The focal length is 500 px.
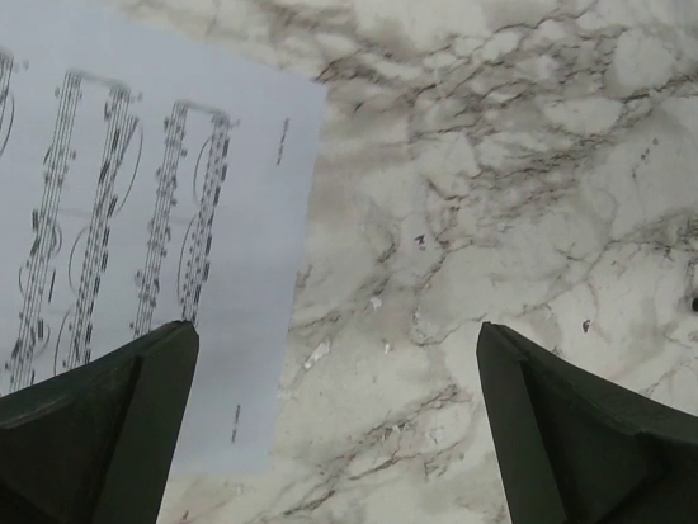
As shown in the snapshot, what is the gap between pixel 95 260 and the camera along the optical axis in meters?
0.228

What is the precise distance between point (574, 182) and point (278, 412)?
0.252 m

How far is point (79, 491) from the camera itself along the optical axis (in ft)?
0.283

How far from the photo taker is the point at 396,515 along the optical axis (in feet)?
0.970

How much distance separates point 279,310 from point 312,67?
130mm

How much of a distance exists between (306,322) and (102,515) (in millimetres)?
178

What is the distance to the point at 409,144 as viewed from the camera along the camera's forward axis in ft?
0.959

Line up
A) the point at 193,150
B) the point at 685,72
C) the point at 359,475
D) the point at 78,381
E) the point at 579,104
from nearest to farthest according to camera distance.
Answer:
the point at 78,381
the point at 193,150
the point at 359,475
the point at 579,104
the point at 685,72

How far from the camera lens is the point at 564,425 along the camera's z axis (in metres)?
0.085

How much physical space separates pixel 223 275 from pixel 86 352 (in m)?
0.071

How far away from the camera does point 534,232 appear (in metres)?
0.333

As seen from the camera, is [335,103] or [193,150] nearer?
[193,150]

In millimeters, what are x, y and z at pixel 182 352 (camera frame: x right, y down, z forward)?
(-45, 25, 136)

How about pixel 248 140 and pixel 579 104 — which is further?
pixel 579 104

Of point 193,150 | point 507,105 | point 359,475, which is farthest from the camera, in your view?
point 507,105

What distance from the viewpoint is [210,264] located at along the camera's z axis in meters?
0.249

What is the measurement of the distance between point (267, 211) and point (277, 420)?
0.111 metres

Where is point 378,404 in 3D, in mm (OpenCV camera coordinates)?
(17, 83, 289)

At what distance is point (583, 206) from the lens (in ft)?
1.148

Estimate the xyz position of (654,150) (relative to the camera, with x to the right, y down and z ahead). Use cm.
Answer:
(23.6, -8.6, 37.9)

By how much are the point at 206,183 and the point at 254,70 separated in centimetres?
6.3

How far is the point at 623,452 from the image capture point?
0.217 ft

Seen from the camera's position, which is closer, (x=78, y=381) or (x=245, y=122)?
(x=78, y=381)
